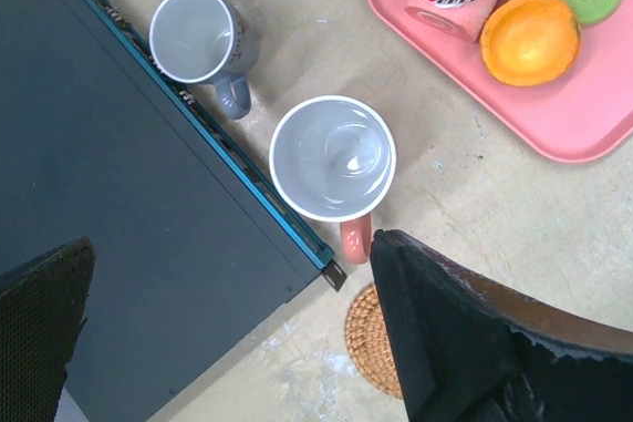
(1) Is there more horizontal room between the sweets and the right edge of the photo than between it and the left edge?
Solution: no
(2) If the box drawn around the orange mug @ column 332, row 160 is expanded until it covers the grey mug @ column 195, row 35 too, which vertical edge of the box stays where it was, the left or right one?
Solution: right
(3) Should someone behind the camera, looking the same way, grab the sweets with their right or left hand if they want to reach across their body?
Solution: left
